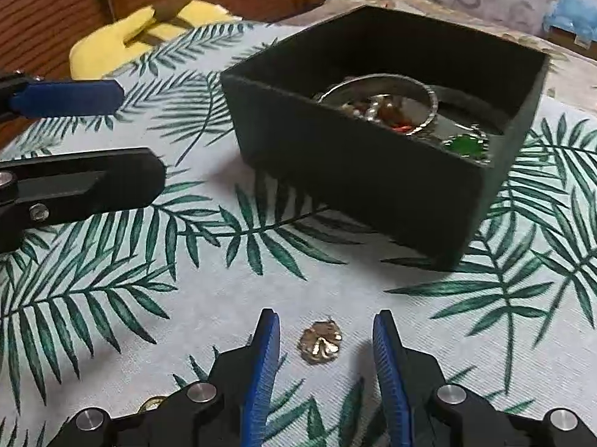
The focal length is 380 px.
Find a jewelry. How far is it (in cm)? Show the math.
Position in the image: (319, 342)
Endpoints: (297, 346), (342, 338)
Apparent size = sqrt((342 - 297)^2 + (346 - 338)^2) = 46 px
Actual size: about 1.7 cm
Depth = focal length * actual size / apparent size = 380 * 1.7 / 46 = 14.0 cm
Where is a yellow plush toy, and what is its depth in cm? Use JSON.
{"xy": [109, 47], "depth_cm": 50.5}
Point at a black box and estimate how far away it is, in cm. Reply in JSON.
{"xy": [428, 196], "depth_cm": 13.0}
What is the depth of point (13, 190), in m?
0.066
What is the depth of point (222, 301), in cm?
14.8
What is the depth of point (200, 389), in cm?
7.6
